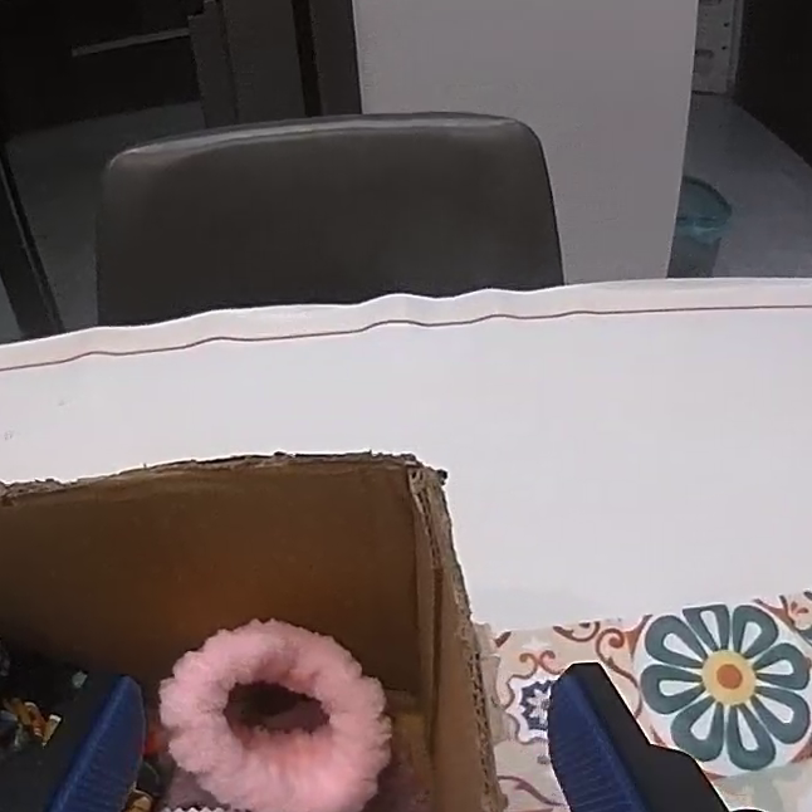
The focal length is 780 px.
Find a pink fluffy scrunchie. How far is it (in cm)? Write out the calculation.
Pixel: (314, 779)
Endpoints: (163, 682), (388, 760)
Size in pixels = sqrt((388 - 163)^2 + (760 - 682)^2) = 238 px
Physical size: about 8.5 cm
Distance from the camera = focal length * physical size / size in pixels = 780 * 8.5 / 238 = 27.9 cm
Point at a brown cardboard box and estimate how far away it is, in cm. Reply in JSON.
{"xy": [118, 570], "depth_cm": 27.0}
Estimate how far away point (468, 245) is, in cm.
58.9
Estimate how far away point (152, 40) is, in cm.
286.9
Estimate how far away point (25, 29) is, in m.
2.794
